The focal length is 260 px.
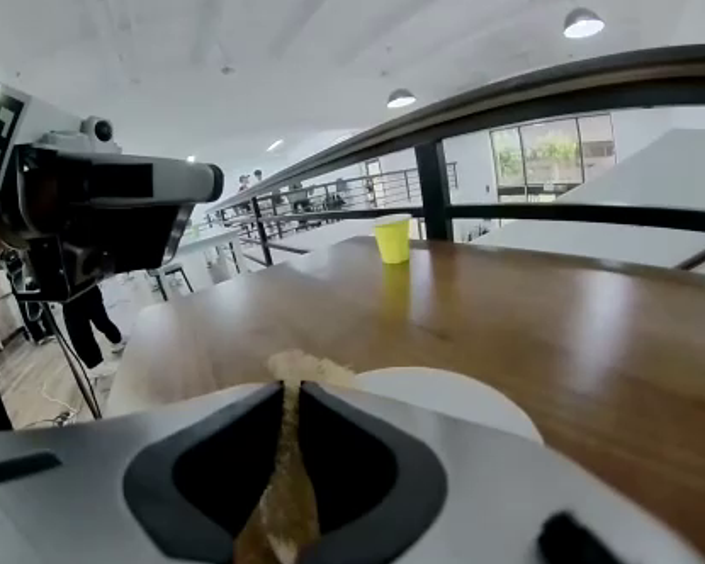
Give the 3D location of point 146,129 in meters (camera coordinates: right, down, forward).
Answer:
(-3.432, -2.628, 3.012)

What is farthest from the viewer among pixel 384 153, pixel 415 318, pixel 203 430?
pixel 384 153

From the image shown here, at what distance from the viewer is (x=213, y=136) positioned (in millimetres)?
3772

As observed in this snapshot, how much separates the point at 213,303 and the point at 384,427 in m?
0.441

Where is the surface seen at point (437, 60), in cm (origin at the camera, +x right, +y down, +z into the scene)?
(194.0, -432.4, 410.6)

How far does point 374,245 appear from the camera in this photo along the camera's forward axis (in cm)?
62.5

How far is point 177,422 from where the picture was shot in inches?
2.48

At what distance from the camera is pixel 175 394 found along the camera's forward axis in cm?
20.2

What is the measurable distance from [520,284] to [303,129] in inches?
212.16

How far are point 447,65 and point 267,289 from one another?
20.213ft

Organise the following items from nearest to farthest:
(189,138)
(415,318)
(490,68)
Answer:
(415,318) < (189,138) < (490,68)

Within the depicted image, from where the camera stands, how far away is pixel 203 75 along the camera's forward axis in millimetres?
2984

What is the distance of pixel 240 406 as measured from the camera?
83 mm

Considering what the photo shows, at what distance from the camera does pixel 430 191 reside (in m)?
0.611

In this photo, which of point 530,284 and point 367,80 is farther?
point 367,80

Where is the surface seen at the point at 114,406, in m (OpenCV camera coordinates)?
(-0.229, 0.136, 0.176)

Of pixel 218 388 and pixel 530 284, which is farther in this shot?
pixel 530 284

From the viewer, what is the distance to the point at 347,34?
10.682 feet

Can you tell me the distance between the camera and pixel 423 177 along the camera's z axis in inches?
23.88

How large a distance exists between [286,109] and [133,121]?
9.342ft

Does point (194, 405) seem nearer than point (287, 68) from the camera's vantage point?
Yes

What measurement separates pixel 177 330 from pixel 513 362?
1.390 feet

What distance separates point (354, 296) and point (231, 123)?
498.4cm
